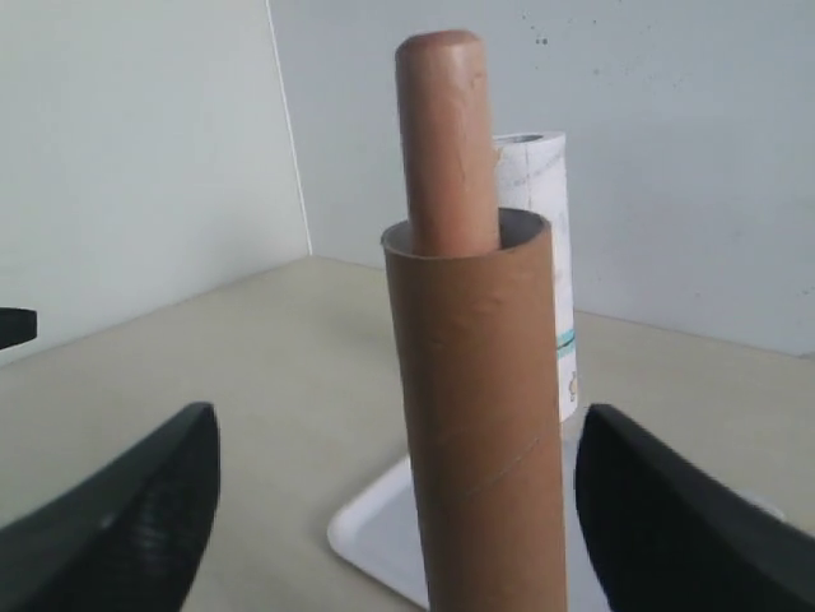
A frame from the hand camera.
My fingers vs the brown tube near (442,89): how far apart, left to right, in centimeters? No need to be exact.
Right 1 cm.

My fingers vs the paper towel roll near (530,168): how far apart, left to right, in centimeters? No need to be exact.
Right 10 cm.

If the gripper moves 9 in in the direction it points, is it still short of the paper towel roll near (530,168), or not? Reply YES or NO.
YES.

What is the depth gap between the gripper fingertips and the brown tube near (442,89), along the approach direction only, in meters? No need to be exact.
0.06 m.

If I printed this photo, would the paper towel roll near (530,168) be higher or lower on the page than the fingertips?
Higher.

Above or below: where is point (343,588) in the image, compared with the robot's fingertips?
Below.

